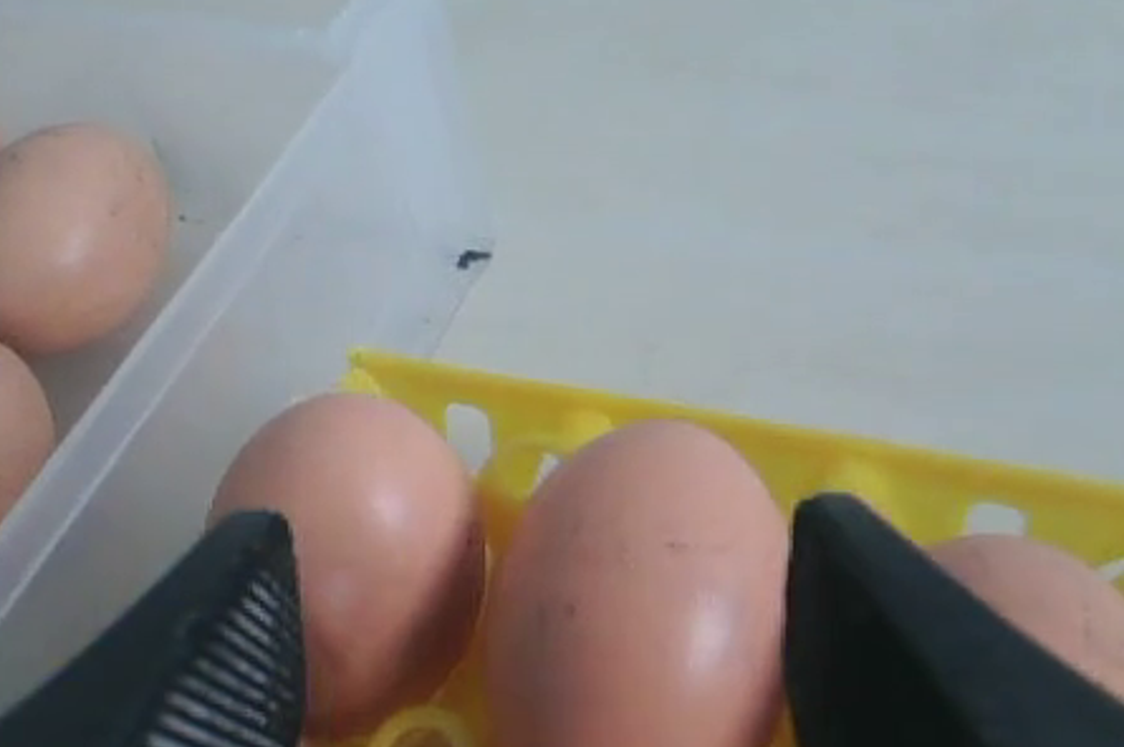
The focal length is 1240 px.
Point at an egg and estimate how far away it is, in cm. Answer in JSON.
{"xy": [372, 488], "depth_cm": 17.1}
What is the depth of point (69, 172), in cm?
26.4
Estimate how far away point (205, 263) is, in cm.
21.1
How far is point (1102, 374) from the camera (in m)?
0.253
